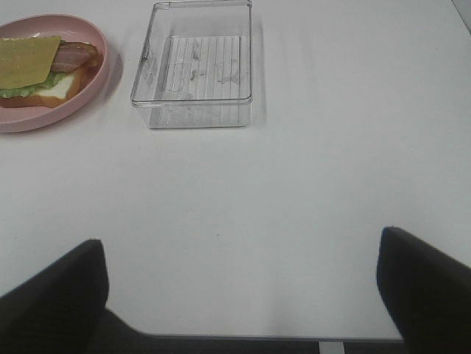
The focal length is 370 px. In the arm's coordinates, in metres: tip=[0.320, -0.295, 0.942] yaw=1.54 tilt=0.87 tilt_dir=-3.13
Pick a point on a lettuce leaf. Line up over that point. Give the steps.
Lettuce leaf: at (23, 91)
Spot straight below the gripper: (243, 325)
Gap right in the image ~ -0.257 m
Gap up in the image ~ 0.258 m
Image right, in the arm's axes = (cos(yaw), sin(yaw)) = (cos(1.54), sin(1.54)) = (0.031, 1.000)
Image up, in the arm's axes = (-sin(yaw), cos(yaw)) = (-1.000, 0.031)
Move = gap right * image right + gap up * image up = -0.257 * (0.031, 1.000) + 0.258 * (-1.000, 0.031) = (-0.266, -0.249) m
Goal = tip + move = (0.320, -0.295) + (-0.266, -0.249) = (0.054, -0.544) m
Distance to move = sqrt((-0.266)**2 + (-0.249)**2) = 0.364 m
Lined up before the move (within 0.02 m)? 0.364 >= 0.02, so no
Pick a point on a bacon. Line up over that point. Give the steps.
Bacon: at (72, 54)
Spot straight below the gripper: (243, 325)
Gap right in the image ~ -0.208 m
Gap up in the image ~ 0.313 m
Image right, in the arm's axes = (cos(yaw), sin(yaw)) = (cos(1.54), sin(1.54)) = (0.031, 1.000)
Image up, in the arm's axes = (-sin(yaw), cos(yaw)) = (-1.000, 0.031)
Move = gap right * image right + gap up * image up = -0.208 * (0.031, 1.000) + 0.313 * (-1.000, 0.031) = (-0.319, -0.198) m
Goal = tip + move = (0.320, -0.295) + (-0.319, -0.198) = (0.001, -0.493) m
Distance to move = sqrt((-0.319)**2 + (-0.198)**2) = 0.375 m
Lined up before the move (within 0.02 m)? 0.375 >= 0.02, so no
